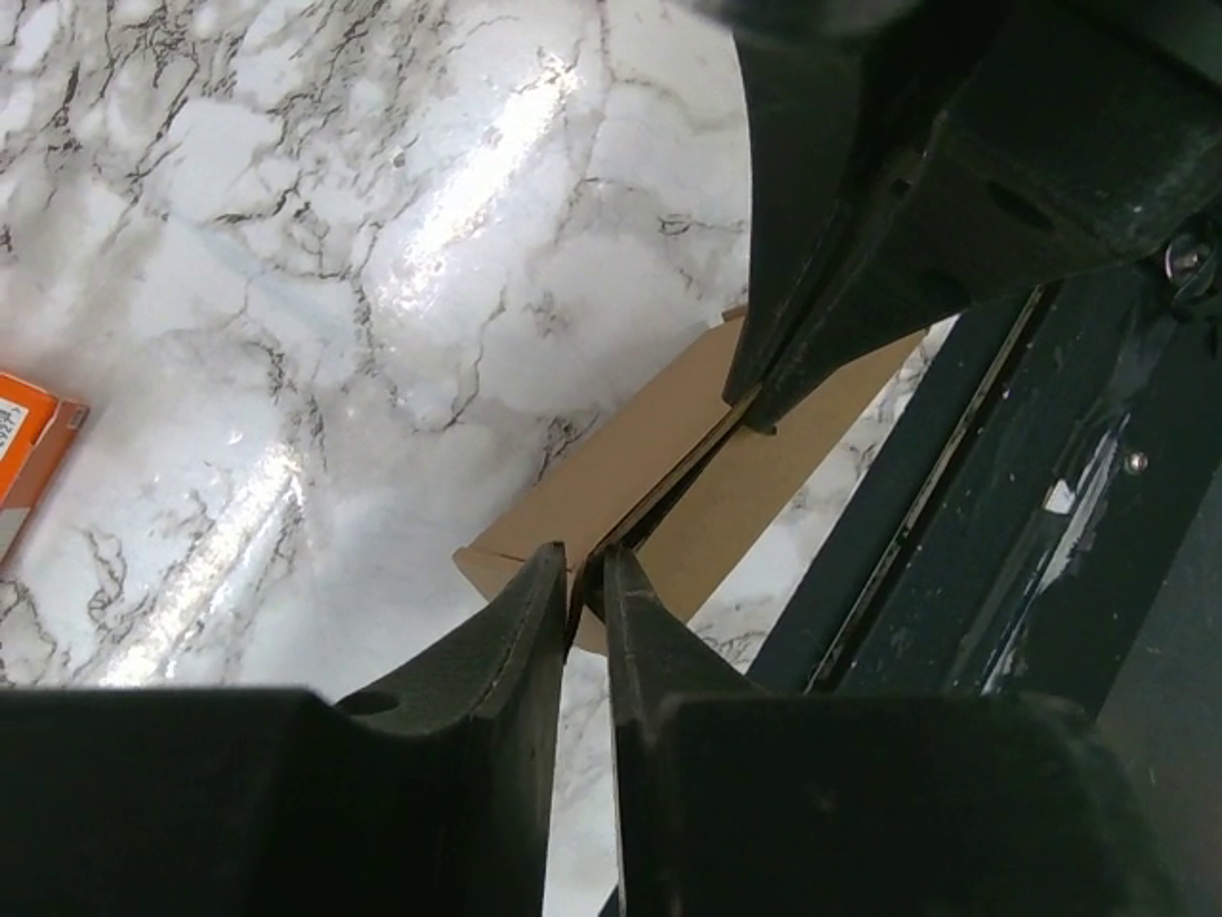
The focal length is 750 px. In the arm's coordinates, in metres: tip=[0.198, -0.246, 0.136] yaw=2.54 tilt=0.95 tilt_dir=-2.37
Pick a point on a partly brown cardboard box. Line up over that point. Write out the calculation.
Partly brown cardboard box: pixel (587, 505)
Going straight down, the gripper lands at: (574, 558)
Offset right in the image: about 0.008 m
Offset up in the image: about 0.011 m
Image right, in the arm's axes = (cos(yaw), sin(yaw)) = (cos(2.54), sin(2.54)) = (-0.824, 0.566)
Image up, in the arm's axes = (-sin(yaw), cos(yaw)) = (-0.566, -0.824)
Move = offset right * image right + offset up * image up = 0.008 * (-0.824, 0.566) + 0.011 * (-0.566, -0.824) = (-0.013, -0.005) m
New position = tip + move = (0.198, -0.246) + (-0.013, -0.005) = (0.185, -0.251) m
Distance to move = sqrt((-0.013)^2 + (-0.005)^2) = 0.014 m
Lined up to begin with (within 0.02 m)? 0.014 < 0.02, so yes
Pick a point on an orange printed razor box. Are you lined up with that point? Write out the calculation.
Orange printed razor box: pixel (41, 425)
Going straight down, the gripper lands at: (574, 558)
Offset right in the image: about -0.134 m
Offset up in the image: about 0.034 m
Image right, in the arm's axes = (cos(yaw), sin(yaw)) = (cos(2.54), sin(2.54)) = (-0.824, 0.566)
Image up, in the arm's axes = (-sin(yaw), cos(yaw)) = (-0.566, -0.824)
Move = offset right * image right + offset up * image up = -0.134 * (-0.824, 0.566) + 0.034 * (-0.566, -0.824) = (0.091, -0.104) m
New position = tip + move = (0.198, -0.246) + (0.091, -0.104) = (0.289, -0.350) m
Distance to move = sqrt(0.091^2 + (-0.104)^2) = 0.138 m
Lined up (within 0.02 m)? 0.138 >= 0.02, so no
